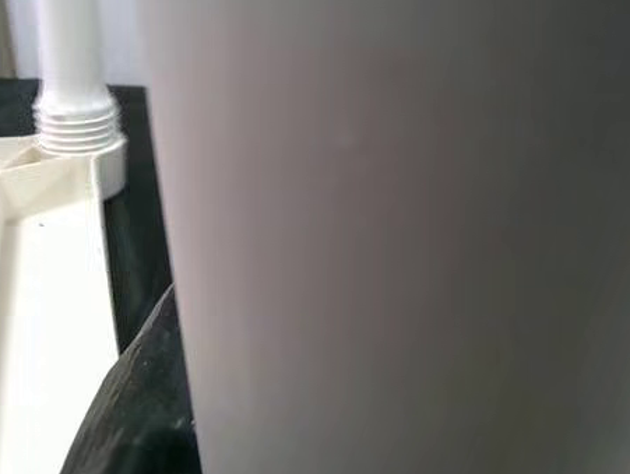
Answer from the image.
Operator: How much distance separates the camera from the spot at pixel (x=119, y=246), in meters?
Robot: Around 0.367 m.
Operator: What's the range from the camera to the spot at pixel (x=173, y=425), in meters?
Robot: Estimated at 0.065 m.
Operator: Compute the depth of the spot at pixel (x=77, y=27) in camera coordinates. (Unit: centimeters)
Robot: 38.5 cm or so.
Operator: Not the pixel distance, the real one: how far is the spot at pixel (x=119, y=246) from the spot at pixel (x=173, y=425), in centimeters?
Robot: Straight line: 32.3 cm.
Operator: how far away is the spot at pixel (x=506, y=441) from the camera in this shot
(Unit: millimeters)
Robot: Its depth is about 63 mm.
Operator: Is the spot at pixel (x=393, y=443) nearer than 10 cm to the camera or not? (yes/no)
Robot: yes
